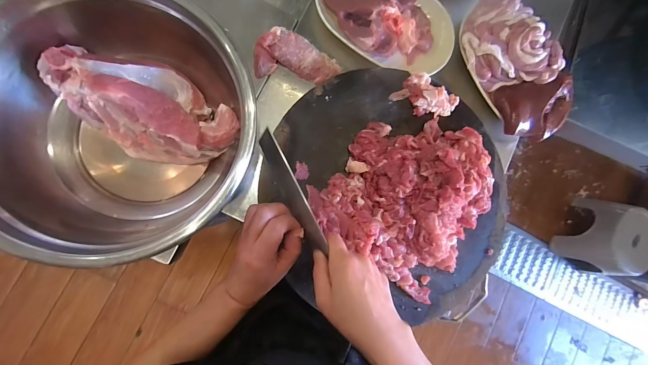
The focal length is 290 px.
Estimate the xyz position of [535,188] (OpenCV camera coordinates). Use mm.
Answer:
(1013, 27, 1377)

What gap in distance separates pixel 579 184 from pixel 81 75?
1836 mm

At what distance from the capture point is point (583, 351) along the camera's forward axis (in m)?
1.345

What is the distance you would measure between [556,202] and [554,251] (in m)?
0.229

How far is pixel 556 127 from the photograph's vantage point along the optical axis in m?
0.433

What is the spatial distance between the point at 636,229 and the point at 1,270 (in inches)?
88.42

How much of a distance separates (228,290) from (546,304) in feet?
5.120

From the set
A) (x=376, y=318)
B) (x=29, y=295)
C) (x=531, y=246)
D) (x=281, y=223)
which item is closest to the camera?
(x=376, y=318)

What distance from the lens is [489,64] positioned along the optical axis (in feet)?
1.398

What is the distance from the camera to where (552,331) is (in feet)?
4.381

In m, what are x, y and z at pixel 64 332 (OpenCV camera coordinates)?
(-0.878, 0.508, 0.982)

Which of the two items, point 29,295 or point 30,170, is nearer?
point 30,170

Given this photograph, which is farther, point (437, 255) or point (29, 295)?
point (29, 295)

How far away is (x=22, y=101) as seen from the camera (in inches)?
12.90

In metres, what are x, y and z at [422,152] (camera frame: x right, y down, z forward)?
(0.126, -0.038, 0.367)

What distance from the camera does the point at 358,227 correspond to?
355 millimetres

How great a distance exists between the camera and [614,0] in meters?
0.676

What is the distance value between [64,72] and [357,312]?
396 millimetres

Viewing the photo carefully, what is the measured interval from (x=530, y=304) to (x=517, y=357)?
0.788ft

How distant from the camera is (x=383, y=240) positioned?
36.1 cm

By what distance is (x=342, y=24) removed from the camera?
0.415 m

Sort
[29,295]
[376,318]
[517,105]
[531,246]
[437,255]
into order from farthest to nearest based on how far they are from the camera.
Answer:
[531,246], [29,295], [517,105], [437,255], [376,318]
